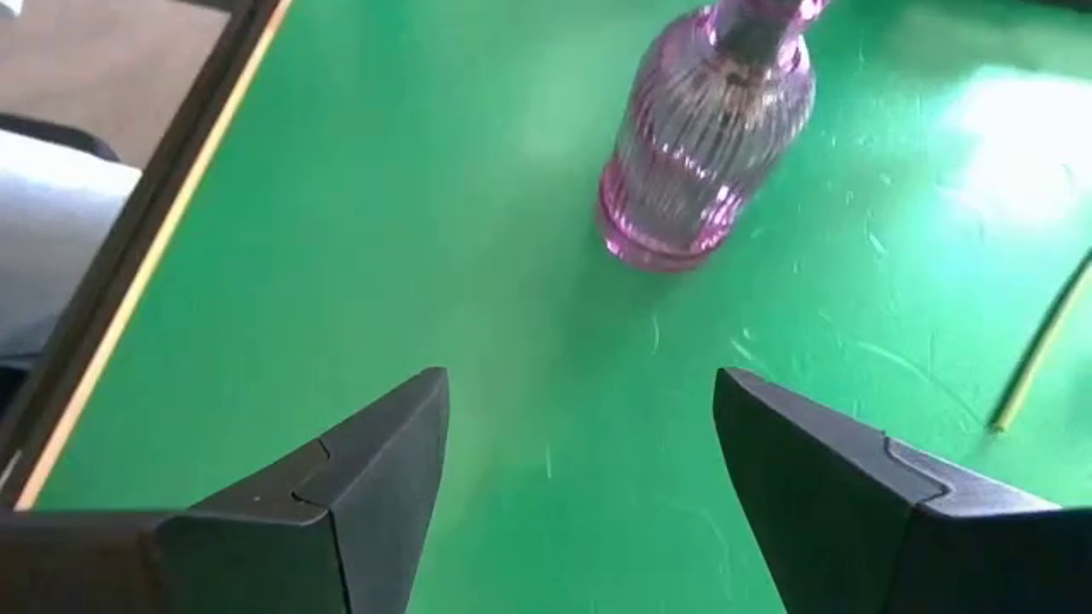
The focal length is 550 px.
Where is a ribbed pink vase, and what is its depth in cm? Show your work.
Pixel: (722, 96)
Opposite edges: (630, 98), (783, 151)
Apparent size = sqrt((783 - 630)^2 + (151 - 98)^2) = 162 px
Actual size: about 5.6 cm
Distance from the camera = focal length * actual size / apparent size = 550 * 5.6 / 162 = 19.0 cm
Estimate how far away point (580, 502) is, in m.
0.221
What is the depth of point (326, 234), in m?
0.255
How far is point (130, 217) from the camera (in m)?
0.249
